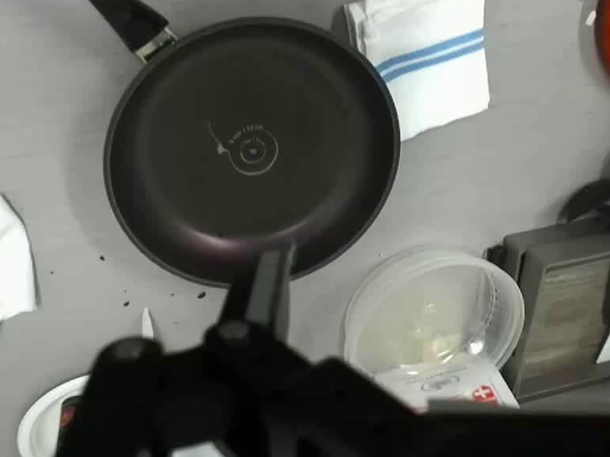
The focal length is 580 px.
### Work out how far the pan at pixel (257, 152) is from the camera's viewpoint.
64.9 cm

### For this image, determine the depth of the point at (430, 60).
61.7 cm

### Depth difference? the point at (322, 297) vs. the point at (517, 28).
15.0 cm

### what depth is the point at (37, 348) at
73.5 cm

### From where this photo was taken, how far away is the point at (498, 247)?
80.8 cm

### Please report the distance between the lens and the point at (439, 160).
71.5 cm

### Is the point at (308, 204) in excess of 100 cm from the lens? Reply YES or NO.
NO

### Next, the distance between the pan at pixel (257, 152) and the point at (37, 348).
36.8 cm

